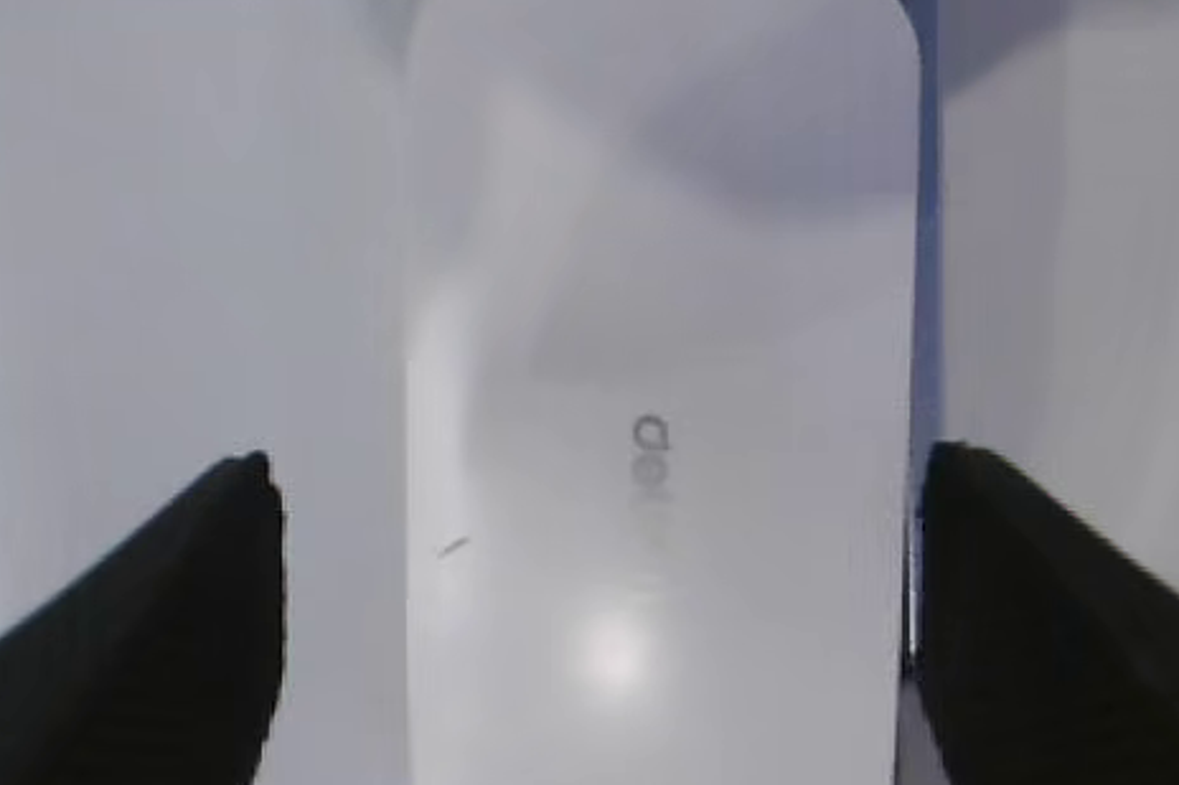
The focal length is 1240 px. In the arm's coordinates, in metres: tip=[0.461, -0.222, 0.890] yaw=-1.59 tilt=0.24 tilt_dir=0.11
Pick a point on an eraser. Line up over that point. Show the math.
Eraser: at (664, 420)
Spot straight below the gripper: (596, 435)
Error right in the image ~ 0.008 m
Error up in the image ~ 0.002 m
Image right, in the arm's axes = (cos(yaw), sin(yaw)) = (cos(-1.59), sin(-1.59)) = (-0.019, -1.000)
Image up, in the arm's axes = (-sin(yaw), cos(yaw)) = (1.000, -0.019)
Move = error right * image right + error up * image up = 0.008 * (-0.019, -1.000) + 0.002 * (1.000, -0.019) = (0.002, -0.008) m
New position = tip + move = (0.461, -0.222) + (0.002, -0.008) = (0.463, -0.230) m
Length of the move = sqrt(0.002**2 + (-0.008)**2) = 0.008 m
Lined up to begin with (within 0.02 m)? 0.008 < 0.02, so yes
